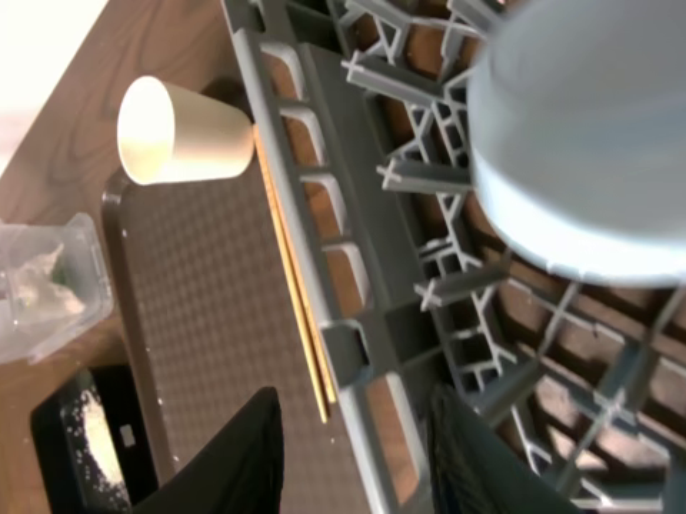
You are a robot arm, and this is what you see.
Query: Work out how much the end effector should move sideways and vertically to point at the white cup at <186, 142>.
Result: left: 111mm / up: 10mm
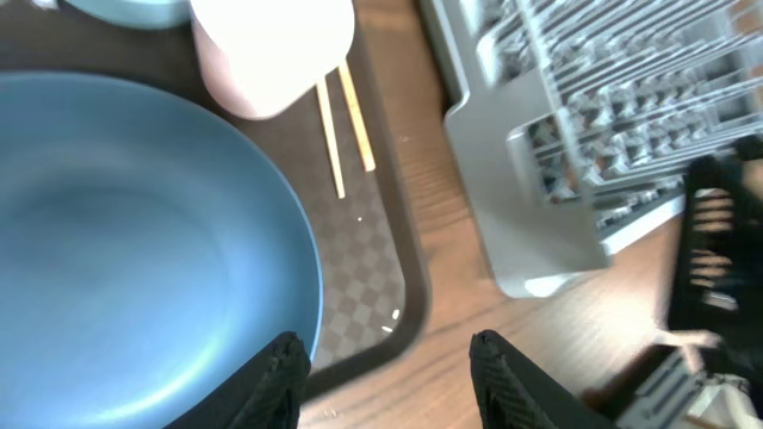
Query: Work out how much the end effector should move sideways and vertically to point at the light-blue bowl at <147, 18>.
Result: left: 136mm / up: 77mm
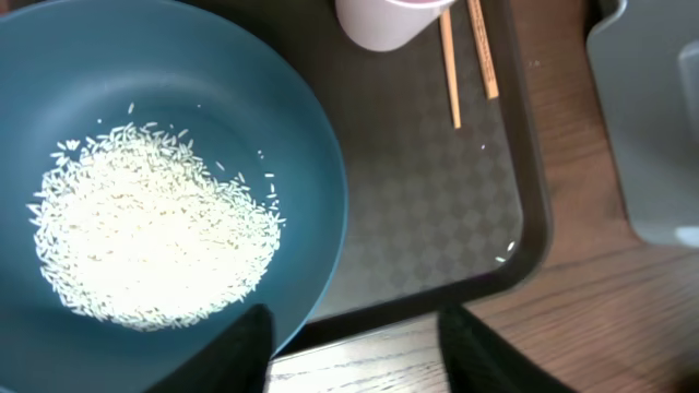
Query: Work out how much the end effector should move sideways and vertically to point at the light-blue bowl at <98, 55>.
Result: left: 139mm / up: 57mm
